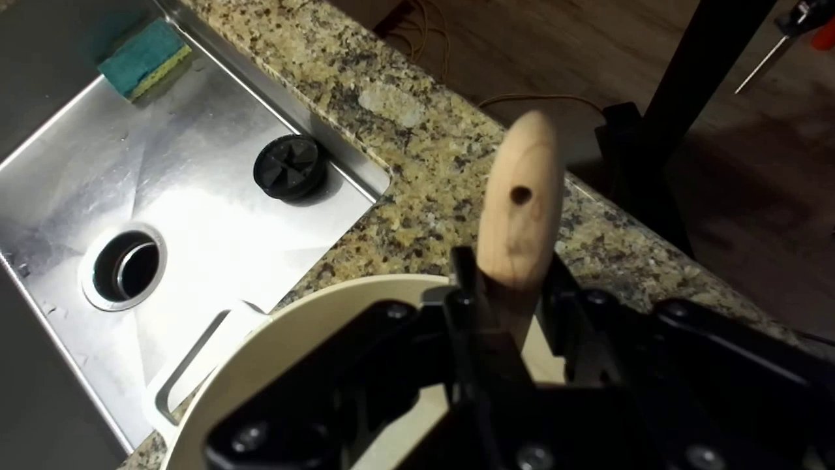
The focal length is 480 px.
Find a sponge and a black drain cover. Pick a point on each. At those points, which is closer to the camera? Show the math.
Sponge: at (149, 54), depth ≈ 65.4 cm
Black drain cover: at (288, 172), depth ≈ 55.8 cm
Depths: 55.8 < 65.4
Closer: black drain cover
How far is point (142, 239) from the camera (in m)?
0.606
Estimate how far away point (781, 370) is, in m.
0.099
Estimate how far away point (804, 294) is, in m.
1.075
